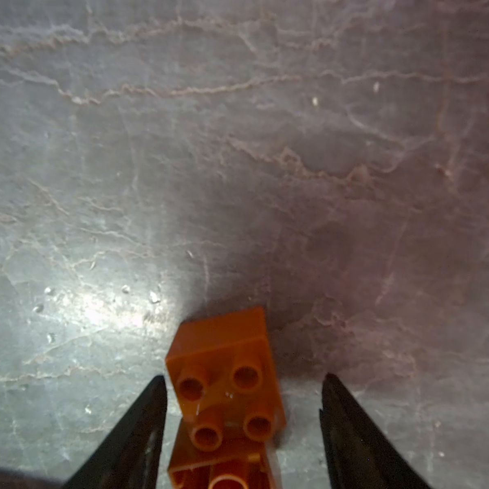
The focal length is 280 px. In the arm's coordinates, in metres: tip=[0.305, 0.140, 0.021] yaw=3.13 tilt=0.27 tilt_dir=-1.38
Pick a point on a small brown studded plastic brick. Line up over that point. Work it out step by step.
Small brown studded plastic brick: pixel (221, 363)
Going straight down, the gripper lands at: (237, 393)
Error right in the image ≈ -0.003 m
Error up in the image ≈ 0.018 m
Image right, in the arm's axes = (cos(yaw), sin(yaw)) = (cos(3.13), sin(3.13)) = (-1.000, 0.012)
Image up, in the arm's axes = (-sin(yaw), cos(yaw)) = (-0.012, -1.000)
Move = error right × image right + error up × image up = -0.003 × (-1.000, 0.012) + 0.018 × (-0.012, -1.000) = (0.003, -0.018) m
Goal = tip + move = (0.305, 0.140) + (0.003, -0.018) = (0.308, 0.122) m
Length of the move = √(0.003² + (-0.018)²) = 0.018 m
Already lined up (within 0.02 m)? 0.018 < 0.02, so yes
